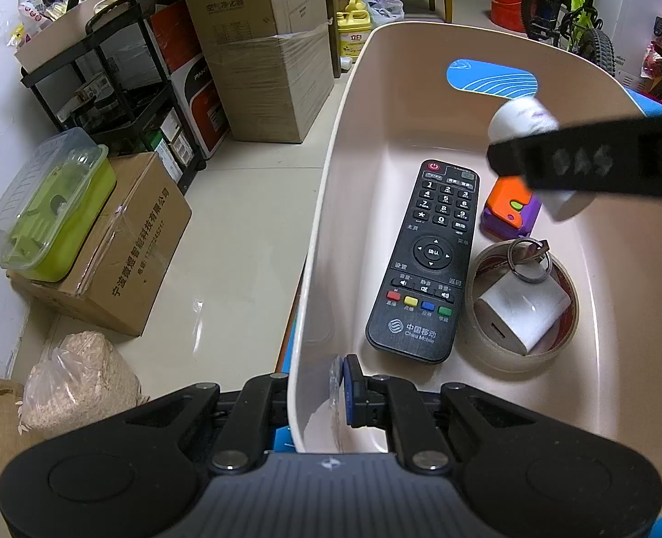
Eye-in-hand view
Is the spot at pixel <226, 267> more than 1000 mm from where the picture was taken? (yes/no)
no
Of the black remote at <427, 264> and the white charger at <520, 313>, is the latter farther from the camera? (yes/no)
no
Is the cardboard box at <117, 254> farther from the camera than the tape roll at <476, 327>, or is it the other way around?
the cardboard box
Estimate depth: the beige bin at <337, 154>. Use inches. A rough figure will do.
5 in
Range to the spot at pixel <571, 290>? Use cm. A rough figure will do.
18 cm
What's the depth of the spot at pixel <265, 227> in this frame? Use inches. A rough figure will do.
33 in
